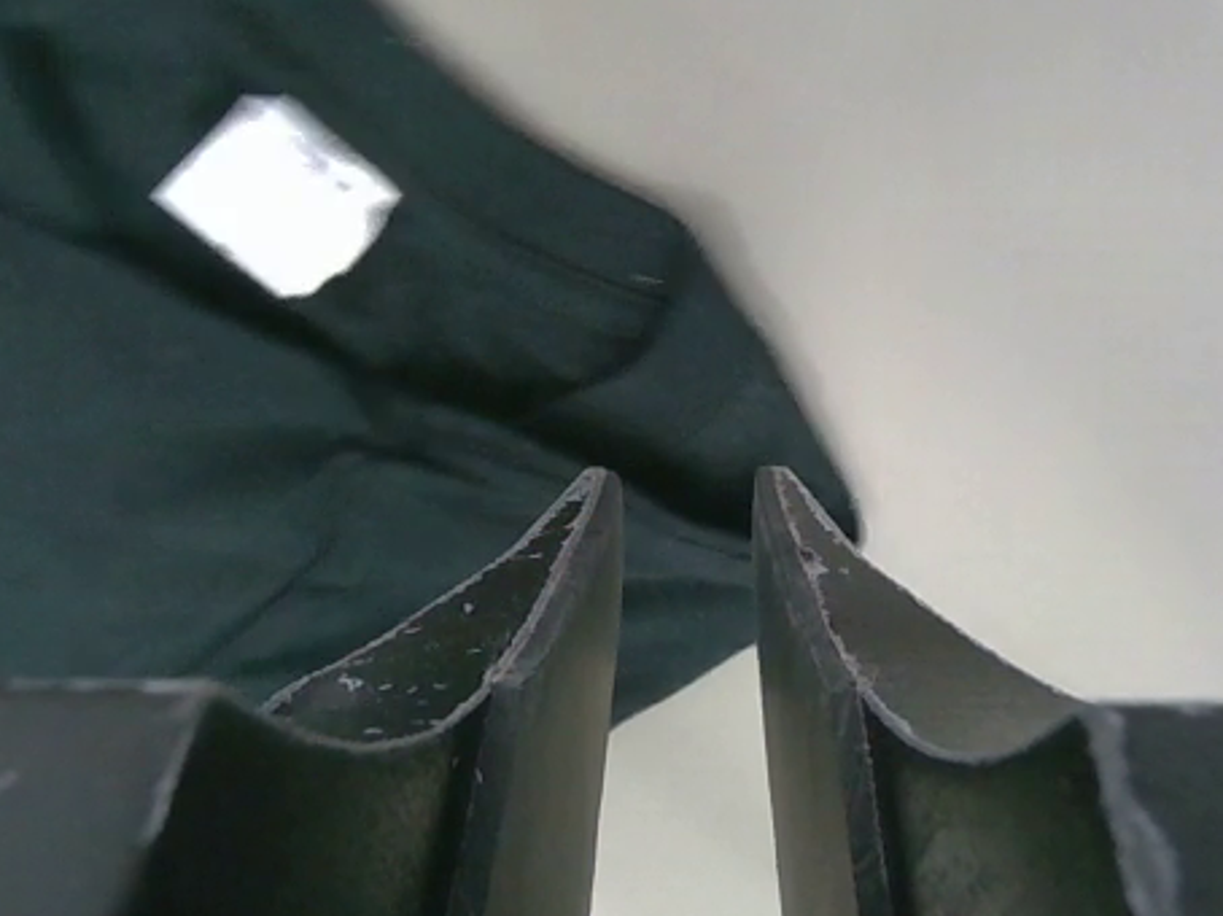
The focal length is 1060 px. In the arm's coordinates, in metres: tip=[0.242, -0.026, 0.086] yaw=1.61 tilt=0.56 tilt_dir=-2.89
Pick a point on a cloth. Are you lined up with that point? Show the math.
Cloth: pixel (95, 421)
Going straight down, the gripper lands at: (734, 340)
Error right in the image ≈ -0.143 m
Error up in the image ≈ -0.024 m
Image right, in the arm's axes = (cos(yaw), sin(yaw)) = (cos(1.61), sin(1.61)) = (-0.039, 0.999)
Image up, in the arm's axes = (-sin(yaw), cos(yaw)) = (-0.999, -0.039)
Move = error right · image right + error up · image up = -0.143 · (-0.039, 0.999) + (-0.024) · (-0.999, -0.039) = (0.030, -0.142) m
Target = tip + move = (0.242, -0.026) + (0.030, -0.142) = (0.272, -0.168) m
Length of the move = √(0.030² + (-0.142)²) = 0.145 m
Lined up (within 0.02 m)? 0.145 ≥ 0.02, so no
